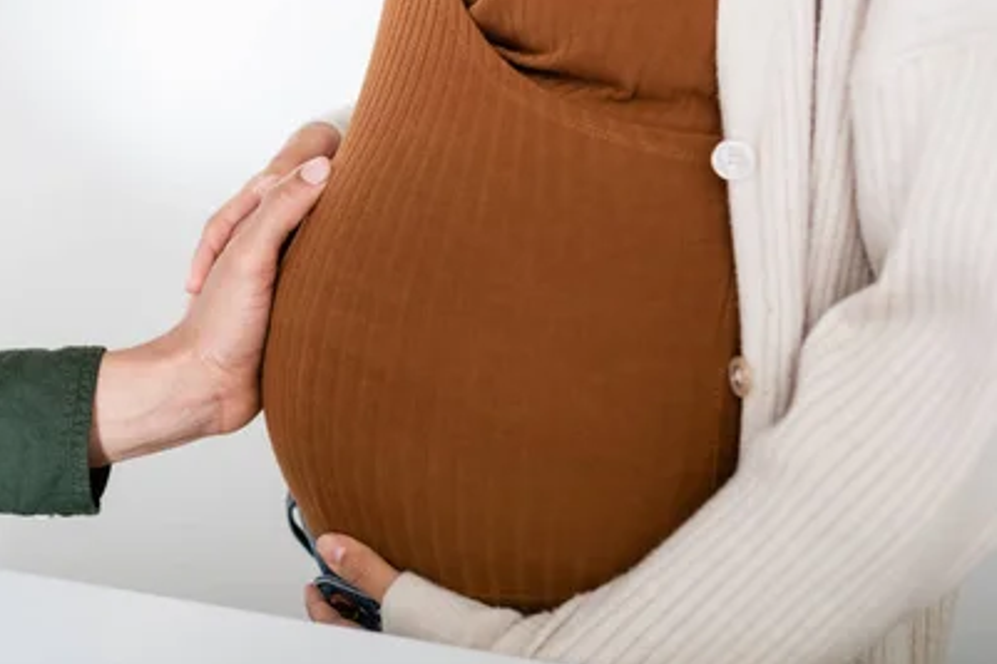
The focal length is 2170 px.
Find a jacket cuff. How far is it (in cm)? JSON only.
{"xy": [31, 433], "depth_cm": 140.1}
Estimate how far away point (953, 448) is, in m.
1.172
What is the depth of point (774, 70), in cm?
122.9
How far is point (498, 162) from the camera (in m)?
1.307
